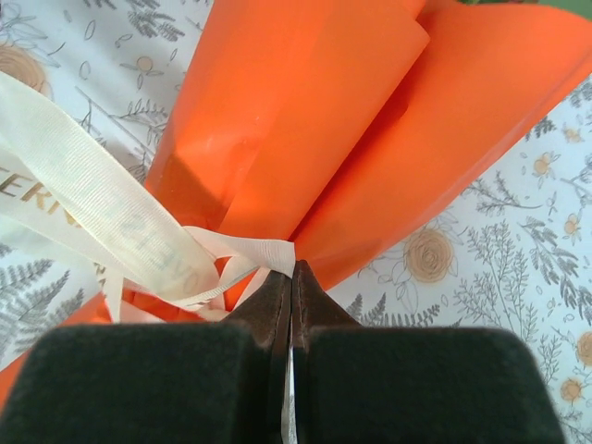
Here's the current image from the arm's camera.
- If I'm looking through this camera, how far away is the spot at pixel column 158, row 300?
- 17.1 centimetres
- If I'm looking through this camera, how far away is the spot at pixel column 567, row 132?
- 30.7 centimetres
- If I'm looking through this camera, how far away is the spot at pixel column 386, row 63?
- 14.9 centimetres
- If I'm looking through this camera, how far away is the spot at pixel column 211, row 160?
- 16.5 centimetres
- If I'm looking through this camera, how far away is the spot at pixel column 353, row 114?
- 15.6 centimetres
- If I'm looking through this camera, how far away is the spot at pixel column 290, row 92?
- 14.9 centimetres
